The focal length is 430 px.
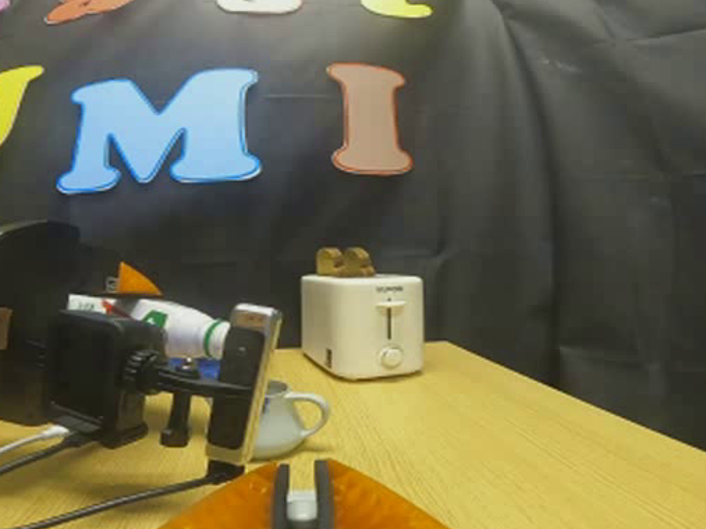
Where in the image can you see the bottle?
(166, 322)

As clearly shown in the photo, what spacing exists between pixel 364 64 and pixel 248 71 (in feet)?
0.77

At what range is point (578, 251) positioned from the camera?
2.328 feet

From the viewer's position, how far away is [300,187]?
2.384 ft

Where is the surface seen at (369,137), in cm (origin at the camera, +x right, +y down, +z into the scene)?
(4.1, -27.7, 76.8)

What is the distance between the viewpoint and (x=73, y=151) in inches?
23.73

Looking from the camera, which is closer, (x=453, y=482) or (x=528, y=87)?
(x=453, y=482)

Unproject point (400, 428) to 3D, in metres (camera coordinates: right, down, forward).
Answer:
(0.051, 0.175, 0.377)

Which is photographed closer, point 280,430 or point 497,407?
point 280,430

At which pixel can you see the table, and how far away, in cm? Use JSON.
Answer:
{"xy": [563, 489], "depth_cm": 23.5}

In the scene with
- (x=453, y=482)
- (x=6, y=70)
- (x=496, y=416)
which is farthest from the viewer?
(x=6, y=70)

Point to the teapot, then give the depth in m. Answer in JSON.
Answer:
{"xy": [291, 419], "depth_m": 0.320}

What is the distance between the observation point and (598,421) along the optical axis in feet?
1.21

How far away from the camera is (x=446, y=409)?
429 mm

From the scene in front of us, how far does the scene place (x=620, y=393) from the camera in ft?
2.01

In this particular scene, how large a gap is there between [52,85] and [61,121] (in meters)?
0.12

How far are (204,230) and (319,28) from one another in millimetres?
554

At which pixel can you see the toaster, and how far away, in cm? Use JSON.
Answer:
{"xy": [362, 325], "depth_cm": 55.1}

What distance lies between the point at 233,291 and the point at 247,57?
1.699ft

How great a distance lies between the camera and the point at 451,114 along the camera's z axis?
2.694 feet

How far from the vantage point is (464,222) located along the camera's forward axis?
80.7 cm
